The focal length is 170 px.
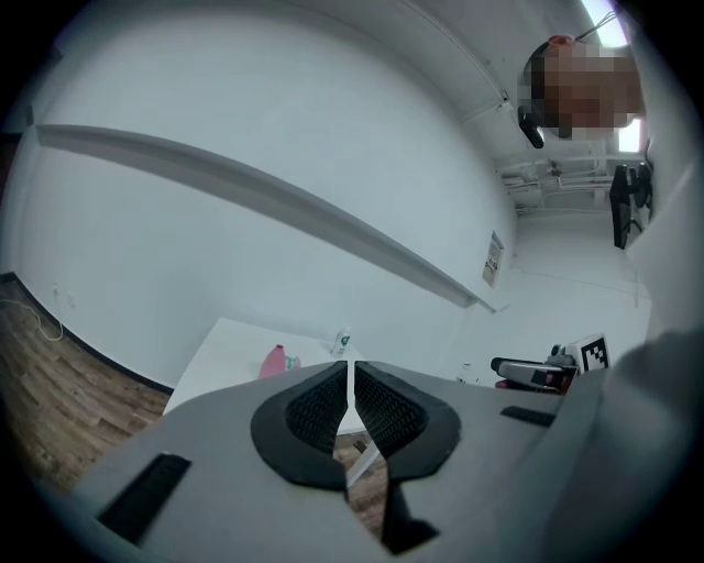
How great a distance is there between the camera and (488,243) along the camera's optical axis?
1.519 m

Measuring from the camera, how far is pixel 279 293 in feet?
2.902

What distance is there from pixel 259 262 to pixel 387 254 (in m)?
0.813

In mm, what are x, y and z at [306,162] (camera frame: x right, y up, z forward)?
(-225, 577, 676)

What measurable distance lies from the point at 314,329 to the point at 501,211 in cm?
250.4

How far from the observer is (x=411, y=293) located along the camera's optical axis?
1.289 m

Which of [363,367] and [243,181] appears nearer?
[363,367]

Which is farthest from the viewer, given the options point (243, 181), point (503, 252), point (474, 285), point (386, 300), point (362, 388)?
point (503, 252)

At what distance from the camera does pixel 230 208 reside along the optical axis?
27.63 inches

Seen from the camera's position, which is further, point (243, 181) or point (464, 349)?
point (464, 349)

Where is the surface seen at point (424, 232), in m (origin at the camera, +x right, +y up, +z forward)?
(0.482, 0.341, 1.055)

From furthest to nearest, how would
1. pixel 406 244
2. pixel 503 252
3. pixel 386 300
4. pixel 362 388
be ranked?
pixel 503 252
pixel 386 300
pixel 406 244
pixel 362 388

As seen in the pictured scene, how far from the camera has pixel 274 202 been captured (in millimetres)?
789

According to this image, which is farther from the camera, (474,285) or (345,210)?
(474,285)

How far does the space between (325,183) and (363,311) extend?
82.2cm

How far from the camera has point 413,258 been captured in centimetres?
121.4

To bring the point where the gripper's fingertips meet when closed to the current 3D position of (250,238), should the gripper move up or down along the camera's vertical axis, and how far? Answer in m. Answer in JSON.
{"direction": "up", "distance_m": 0.286}

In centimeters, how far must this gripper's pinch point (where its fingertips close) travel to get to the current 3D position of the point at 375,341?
119.1

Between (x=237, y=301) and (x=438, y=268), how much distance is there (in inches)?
53.37

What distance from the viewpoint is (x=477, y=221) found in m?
1.355

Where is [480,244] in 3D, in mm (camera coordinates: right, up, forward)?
(1287, 384, 1424)

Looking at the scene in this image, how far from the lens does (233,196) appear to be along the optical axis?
0.696 m

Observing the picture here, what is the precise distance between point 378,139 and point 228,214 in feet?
3.123

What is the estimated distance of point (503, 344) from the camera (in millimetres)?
1687

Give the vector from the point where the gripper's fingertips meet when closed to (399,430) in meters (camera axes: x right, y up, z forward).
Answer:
(0.015, -0.019, -0.046)

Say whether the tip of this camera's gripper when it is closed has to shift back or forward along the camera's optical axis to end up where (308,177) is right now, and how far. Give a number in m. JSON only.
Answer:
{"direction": "forward", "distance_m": 0.587}

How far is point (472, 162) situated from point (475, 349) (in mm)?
2325
